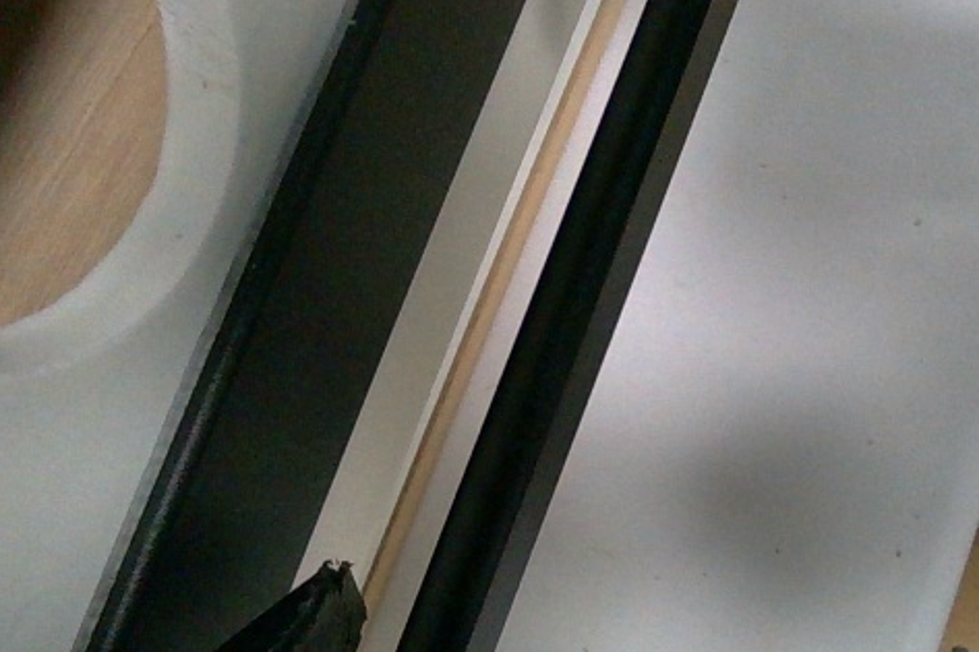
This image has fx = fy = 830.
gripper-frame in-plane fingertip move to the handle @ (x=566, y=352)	Left by 0.013 m, up by 0.028 m
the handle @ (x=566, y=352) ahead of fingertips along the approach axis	0.006 m
